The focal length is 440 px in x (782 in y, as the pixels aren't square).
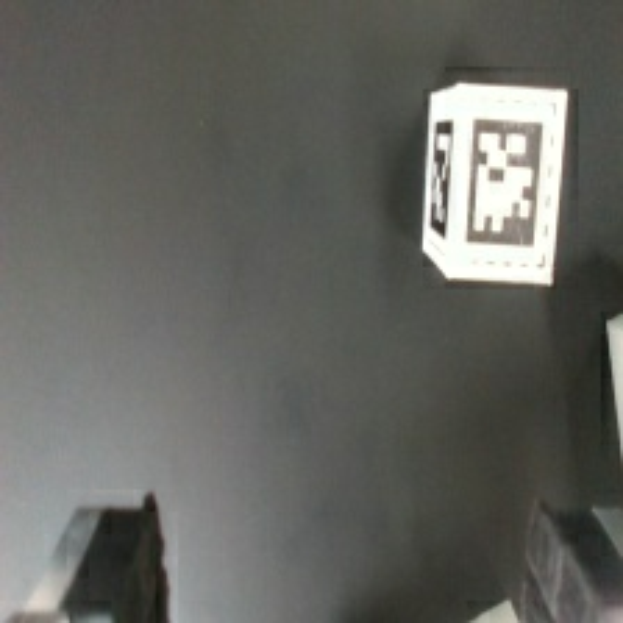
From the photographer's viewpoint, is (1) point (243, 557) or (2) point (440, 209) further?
(1) point (243, 557)

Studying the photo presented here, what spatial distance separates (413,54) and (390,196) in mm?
28

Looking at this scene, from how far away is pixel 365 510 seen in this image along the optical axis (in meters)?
0.168

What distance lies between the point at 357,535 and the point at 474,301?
0.217 ft

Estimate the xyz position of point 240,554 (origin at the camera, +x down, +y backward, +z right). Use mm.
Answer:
(54, -170, -29)

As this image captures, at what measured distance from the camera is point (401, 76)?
0.492 ft

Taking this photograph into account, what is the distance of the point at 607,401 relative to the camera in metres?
0.163

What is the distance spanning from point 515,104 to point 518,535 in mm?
97

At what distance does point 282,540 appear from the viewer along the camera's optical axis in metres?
0.170

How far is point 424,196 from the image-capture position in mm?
155

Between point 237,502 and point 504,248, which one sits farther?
point 237,502

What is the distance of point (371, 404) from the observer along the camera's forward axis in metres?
0.164

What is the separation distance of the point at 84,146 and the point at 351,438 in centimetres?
11.1

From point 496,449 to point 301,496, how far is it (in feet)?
0.243

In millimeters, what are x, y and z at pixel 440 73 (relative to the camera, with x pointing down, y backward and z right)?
(-45, -150, 42)

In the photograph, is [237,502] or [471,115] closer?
[471,115]

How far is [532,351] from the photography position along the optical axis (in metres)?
0.161

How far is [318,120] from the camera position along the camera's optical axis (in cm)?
15.2

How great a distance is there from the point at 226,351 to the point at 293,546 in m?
0.050

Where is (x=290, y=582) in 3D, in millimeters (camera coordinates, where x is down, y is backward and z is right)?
(61, -172, -10)

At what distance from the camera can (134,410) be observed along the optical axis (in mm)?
163
